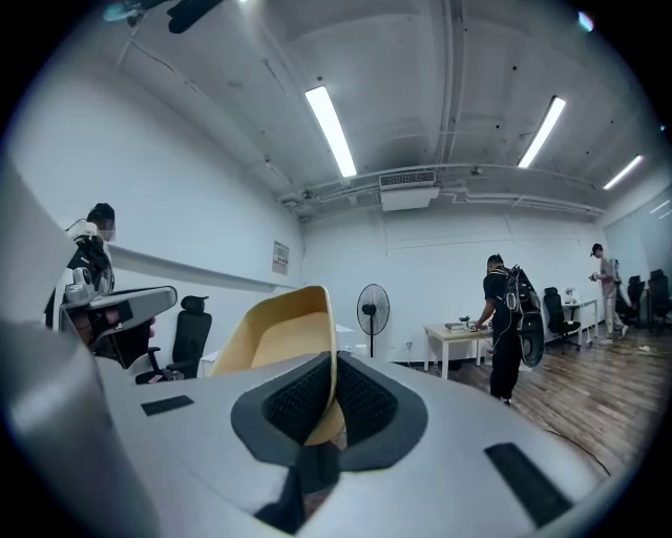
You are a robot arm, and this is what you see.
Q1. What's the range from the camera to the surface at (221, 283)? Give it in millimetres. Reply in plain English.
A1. The camera sees the surface at (221, 283) at a depth of 1746 millimetres.

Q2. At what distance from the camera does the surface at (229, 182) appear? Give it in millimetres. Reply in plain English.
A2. The range from the camera to the surface at (229, 182) is 1698 millimetres.

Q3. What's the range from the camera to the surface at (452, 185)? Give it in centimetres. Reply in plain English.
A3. The surface at (452, 185) appears at a camera distance of 210.6 centimetres.

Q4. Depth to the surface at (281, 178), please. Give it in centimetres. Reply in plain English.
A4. Relative to the camera, the surface at (281, 178) sits at a depth of 211.2 centimetres.

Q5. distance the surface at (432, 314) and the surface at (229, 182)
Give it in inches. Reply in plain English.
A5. The direct distance between the surface at (432, 314) and the surface at (229, 182) works out to 145.6 inches.

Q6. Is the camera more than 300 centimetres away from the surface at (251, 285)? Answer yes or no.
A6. no

